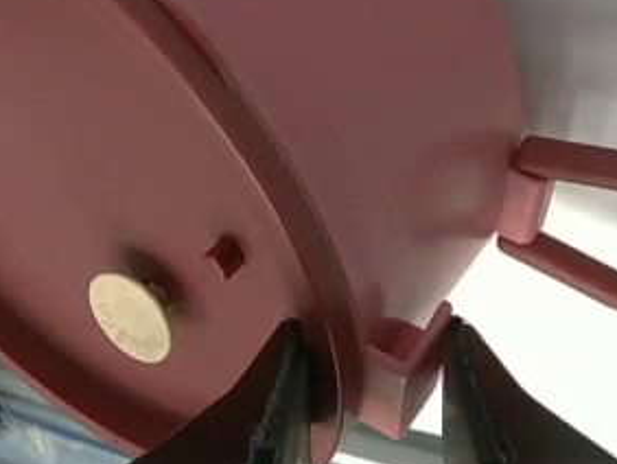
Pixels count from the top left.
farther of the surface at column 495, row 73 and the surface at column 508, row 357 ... surface at column 508, row 357
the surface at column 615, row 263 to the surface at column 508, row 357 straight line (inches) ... 2.2
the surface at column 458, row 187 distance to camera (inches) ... 5.8
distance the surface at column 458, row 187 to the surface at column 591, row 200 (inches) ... 2.1
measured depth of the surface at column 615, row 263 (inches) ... 7.6
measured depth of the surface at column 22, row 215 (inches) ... 7.5
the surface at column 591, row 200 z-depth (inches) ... 7.3
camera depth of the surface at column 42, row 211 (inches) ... 7.2
